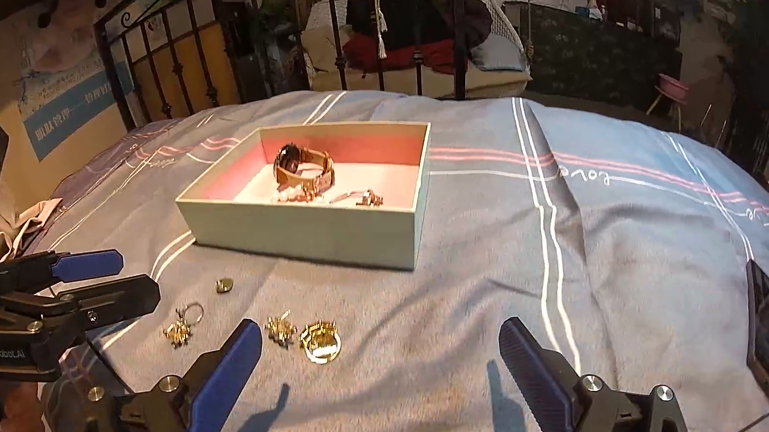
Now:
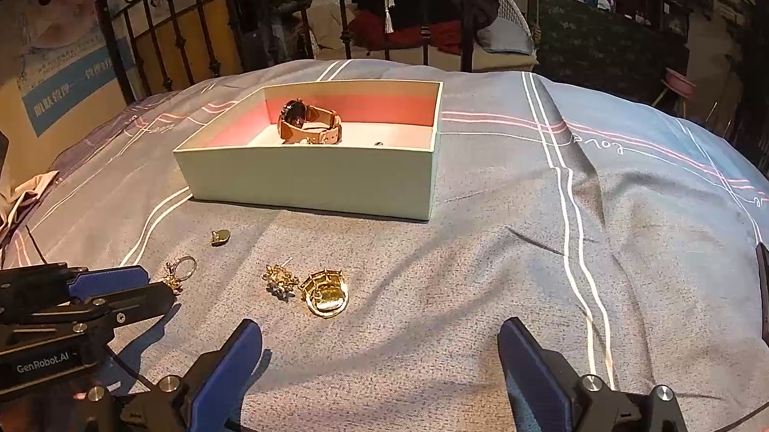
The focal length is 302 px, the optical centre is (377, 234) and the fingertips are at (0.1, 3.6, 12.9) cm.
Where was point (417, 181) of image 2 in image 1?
[402, 235]
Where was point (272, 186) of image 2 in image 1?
[271, 238]
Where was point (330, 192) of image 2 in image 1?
[323, 245]
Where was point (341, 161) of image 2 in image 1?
[331, 219]
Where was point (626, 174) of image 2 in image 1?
[610, 209]
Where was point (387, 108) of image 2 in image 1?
[378, 149]
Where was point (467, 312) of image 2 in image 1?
[444, 359]
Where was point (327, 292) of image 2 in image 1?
[321, 341]
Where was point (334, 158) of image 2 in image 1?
[326, 216]
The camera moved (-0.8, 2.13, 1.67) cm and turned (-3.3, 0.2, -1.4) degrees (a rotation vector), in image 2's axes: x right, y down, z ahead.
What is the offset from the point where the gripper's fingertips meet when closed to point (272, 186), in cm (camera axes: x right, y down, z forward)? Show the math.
Same point in image 1: (271, 238)
Lens distortion: too large to triangulate
Estimated depth ≈ 19.1 cm
Right of the camera ≈ -7.0 cm
Down from the camera ≈ -3.3 cm
From the fingertips = (right, down, depth) - fingertips = (-7.0, -3.3, 19.1) - (0.1, 3.6, 12.9) = (-7.1, -6.9, 6.2) cm
Between the fingers? no
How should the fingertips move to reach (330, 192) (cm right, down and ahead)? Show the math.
Same point in image 1: (323, 245)
Lens distortion: small
Corrected for the turn = (323, 245) rotated by (3.3, -0.2, 1.4) degrees = (322, 226)
Disparity in y = 226 - 192 = 34 px
Pixels from centre = 226 - 234 = -8 px
Depth = (focal length × move down - pixels from centre × move ahead) / disparity = (302 × 2.13 - (-8) × 1.67) / 34 = (643.26 - (-13.36)) / 34 = 656.62 / 34 = 19.3 cm
Right of the camera = (x - centre x) × depth / focal length = (330 - 377) × 19.3 / 302 = -3.0 cm
Down from the camera = (y - centre y) × depth / focal length = (192 - 234) × 19.3 / 302 = -2.7 cm
From the fingertips = (right, down, depth) - fingertips = (-3.0, -2.7, 19.3) - (0.1, 3.6, 12.9) = (-3.1, -6.3, 6.4) cm
Between the fingers? no
